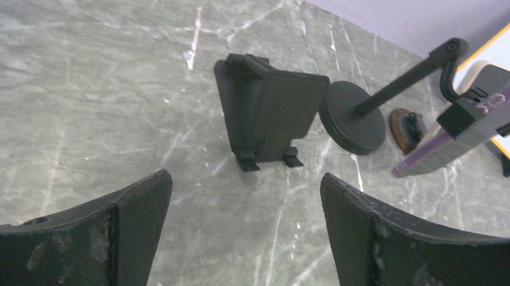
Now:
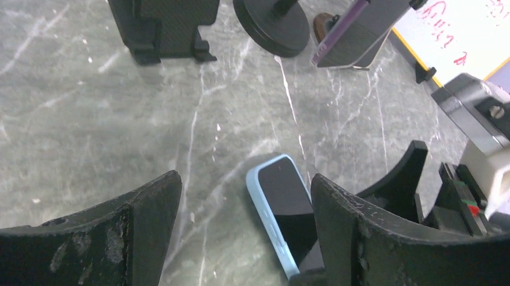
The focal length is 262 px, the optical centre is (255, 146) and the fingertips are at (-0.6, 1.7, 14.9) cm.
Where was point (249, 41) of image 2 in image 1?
[329, 141]
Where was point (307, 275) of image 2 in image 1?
out of view
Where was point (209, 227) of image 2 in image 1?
out of view
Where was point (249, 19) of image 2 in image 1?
[331, 122]
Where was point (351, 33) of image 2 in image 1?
[437, 153]
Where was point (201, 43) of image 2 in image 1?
[291, 150]
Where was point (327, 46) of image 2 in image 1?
[409, 163]
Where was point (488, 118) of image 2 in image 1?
out of view
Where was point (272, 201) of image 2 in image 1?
out of view
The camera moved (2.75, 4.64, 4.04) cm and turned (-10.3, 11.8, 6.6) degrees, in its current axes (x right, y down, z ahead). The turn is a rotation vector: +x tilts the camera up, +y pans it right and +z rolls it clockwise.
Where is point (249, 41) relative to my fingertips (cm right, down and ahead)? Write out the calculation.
In image 1: (329, 141)
Lens distortion: small
Without the rotation = (329, 141) rotated by (10.3, -11.8, -6.6) degrees = (270, 89)
Parallax in y = 89 - 41 = 48 px
Pixels from centre = 89 - 146 = -57 px
Depth = (focal length × move down - pixels from centre × move ahead) / parallax = (262 × 4.64 - (-57) × 4.04) / 48 = (1215.68 - (-230.28)) / 48 = 1445.96 / 48 = 30.1 cm
Right of the camera = (x - centre x) × depth / focal length = (249 - 255) × 30.1 / 262 = -0.7 cm
Down from the camera = (y - centre y) × depth / focal length = (41 - 146) × 30.1 / 262 = -12.1 cm
From the fingertips = (right, down, depth) - fingertips = (-0.7, -12.1, 30.1) - (-0.6, 1.7, 14.9) = (-0.1, -13.8, 15.2) cm
Is that point where the fingertips would close? no
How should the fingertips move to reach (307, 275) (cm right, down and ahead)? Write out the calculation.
In image 1: out of view, so can't triangulate
Depth by eye ≈ 18.8 cm
Right of the camera ≈ 3.8 cm
Down from the camera ≈ 9.4 cm
From the fingertips = (right, down, depth) - fingertips = (3.8, 9.4, 18.8) - (-0.6, 1.7, 14.9) = (4.4, 7.7, 3.9) cm
Is that point where the fingertips would close? no
